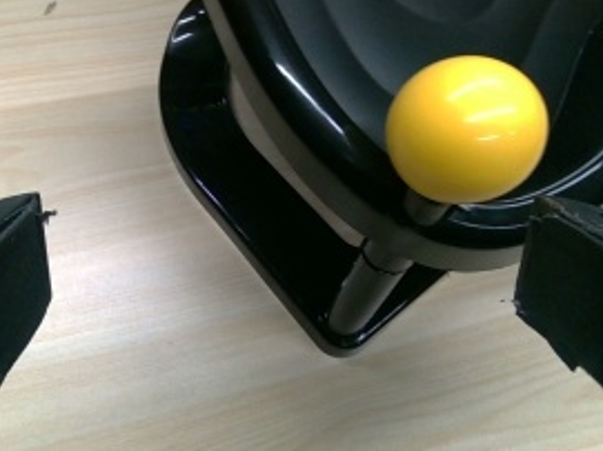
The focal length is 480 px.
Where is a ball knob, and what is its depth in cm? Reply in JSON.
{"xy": [466, 129], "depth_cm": 9.3}
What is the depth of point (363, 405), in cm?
19.7
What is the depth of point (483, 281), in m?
0.229
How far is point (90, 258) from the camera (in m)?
0.230
